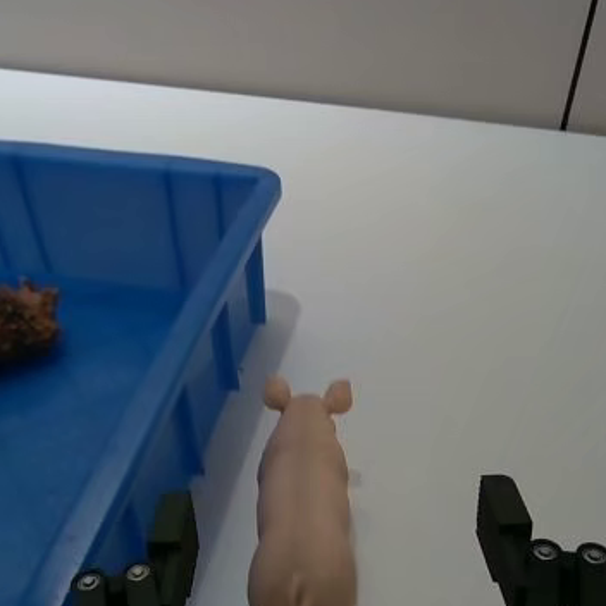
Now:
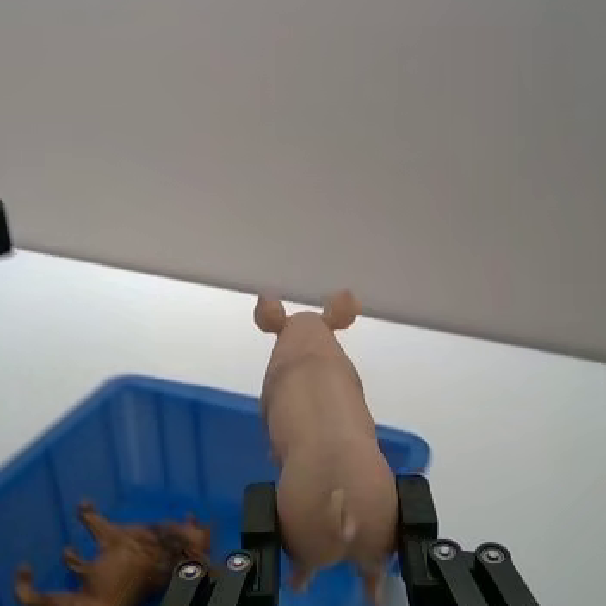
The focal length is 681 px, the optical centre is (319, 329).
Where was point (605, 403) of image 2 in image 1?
[481, 158]
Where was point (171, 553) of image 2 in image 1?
[5, 318]
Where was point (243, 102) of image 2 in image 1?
out of view
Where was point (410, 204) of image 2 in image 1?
out of view
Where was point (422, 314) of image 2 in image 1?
[293, 85]
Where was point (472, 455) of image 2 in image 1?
[343, 213]
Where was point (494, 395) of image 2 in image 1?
[369, 157]
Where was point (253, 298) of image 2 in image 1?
[106, 81]
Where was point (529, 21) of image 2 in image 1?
out of view
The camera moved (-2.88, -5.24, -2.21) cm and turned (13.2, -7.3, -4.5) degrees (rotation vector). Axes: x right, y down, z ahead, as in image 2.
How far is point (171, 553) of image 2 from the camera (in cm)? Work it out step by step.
Match in image 1: (5, 318)
Lens distortion: small
Without the rotation = (5, 318) rotated by (-13.2, 7.3, 4.5) degrees = (96, 453)
Parallax in y = 453 - 553 = -100 px
Pixels from centre = 453 - 329 = 124 px
Depth = (focal length * move down - pixels from centre * move ahead) / parallax = (681 * (-5.24) - 124 * (-2.21)) / (-100) = (-3568.44 - (-274.04)) / (-100) = -3294.4 / (-100) = 32.9 cm
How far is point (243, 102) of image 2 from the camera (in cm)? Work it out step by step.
Match in image 1: out of view, so can't triangulate
Depth by eye: about 57.5 cm
